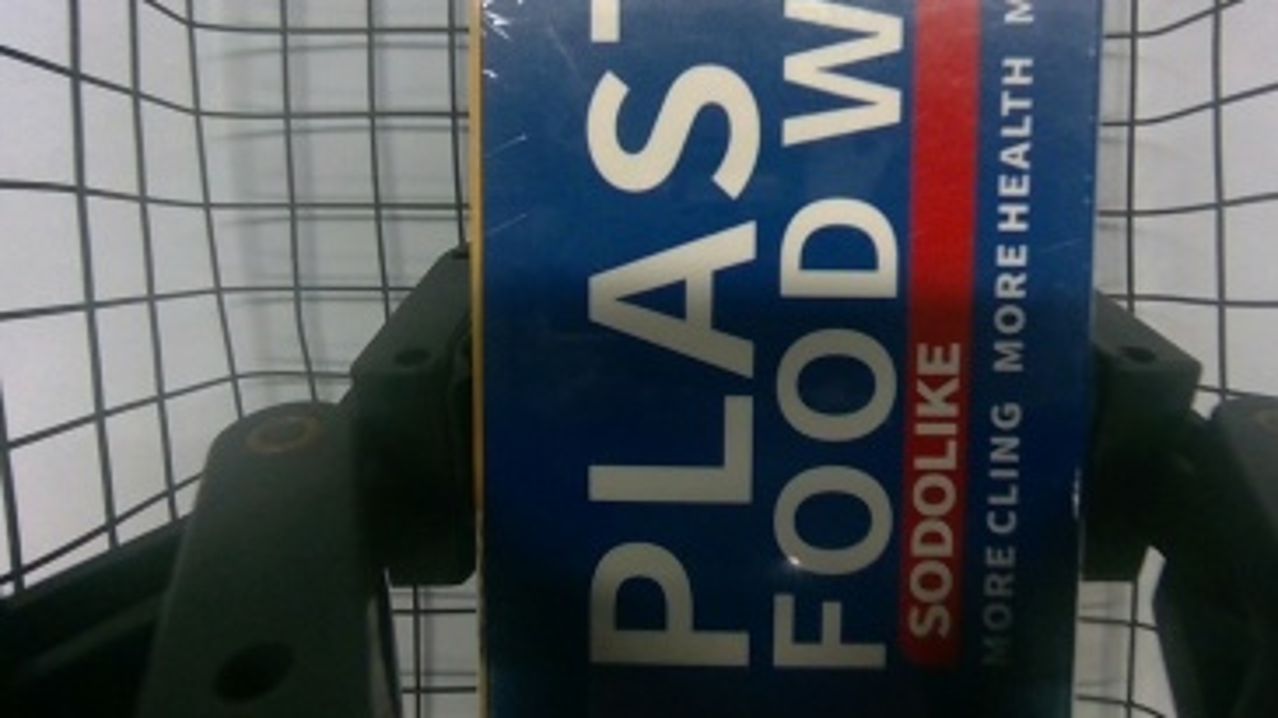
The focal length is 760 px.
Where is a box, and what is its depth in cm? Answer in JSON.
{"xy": [793, 71], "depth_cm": 5.6}
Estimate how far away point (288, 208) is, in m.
0.119
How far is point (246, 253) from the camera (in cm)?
12.0
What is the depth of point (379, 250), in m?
0.118
